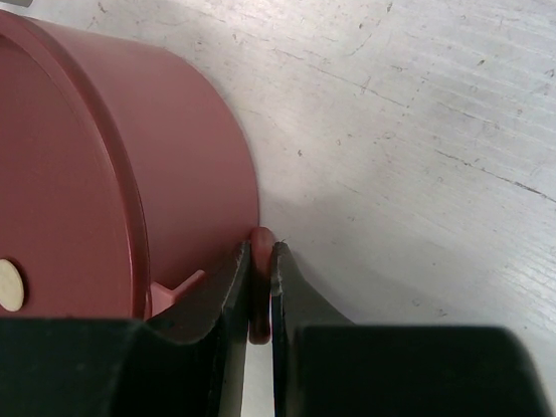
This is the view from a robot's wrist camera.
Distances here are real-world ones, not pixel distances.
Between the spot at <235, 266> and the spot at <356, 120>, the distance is 2.7 in.
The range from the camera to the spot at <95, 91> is 4.2 in.
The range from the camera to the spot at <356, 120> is 5.5 in.
